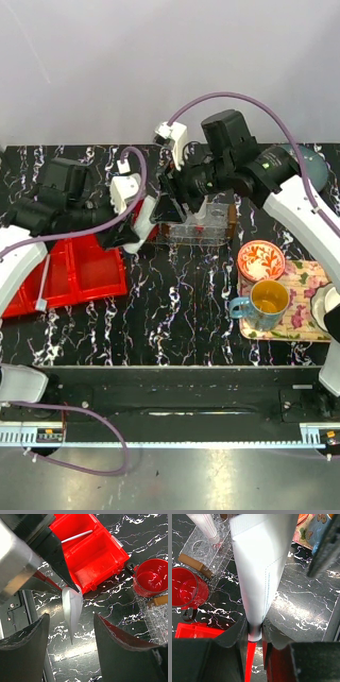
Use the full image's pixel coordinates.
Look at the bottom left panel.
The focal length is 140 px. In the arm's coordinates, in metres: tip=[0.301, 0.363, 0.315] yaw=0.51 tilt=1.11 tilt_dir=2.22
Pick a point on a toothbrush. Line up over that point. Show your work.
Toothbrush: at (77, 535)
Where the gripper would land: (73, 617)
Offset right in the image: about -0.059 m (measured parallel to the ground, though from here the point appears right of the landing spot)
Offset up in the image: about 0.307 m
Image right, in the arm's axes = (cos(yaw), sin(yaw)) = (cos(0.51), sin(0.51)) = (0.873, 0.488)
Image up, in the arm's axes = (-sin(yaw), cos(yaw)) = (-0.488, 0.873)
Move = offset right * image right + offset up * image up = -0.059 * (0.873, 0.488) + 0.307 * (-0.488, 0.873) = (-0.201, 0.239) m
New position = tip + move = (0.301, 0.363) + (-0.201, 0.239) = (0.100, 0.602) m
Length of the move = sqrt((-0.201)^2 + 0.239^2) = 0.312 m
Lined up already (within 0.02 m)? 0.312 >= 0.02, so no
